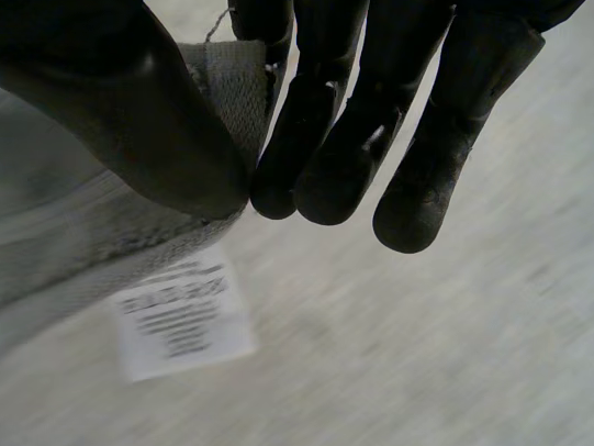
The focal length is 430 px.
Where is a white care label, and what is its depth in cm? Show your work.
Pixel: (181, 316)
Edges: (119, 336), (240, 296)
Apparent size = √((240 − 119)² + (336 − 296)²) = 127 px
Real size ≈ 14.9 cm
Depth = focal length × real size ÷ apparent size = 430 × 14.9 ÷ 127 = 50.4 cm
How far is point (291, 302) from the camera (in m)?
0.536
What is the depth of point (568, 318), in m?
0.567
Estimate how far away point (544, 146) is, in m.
0.652
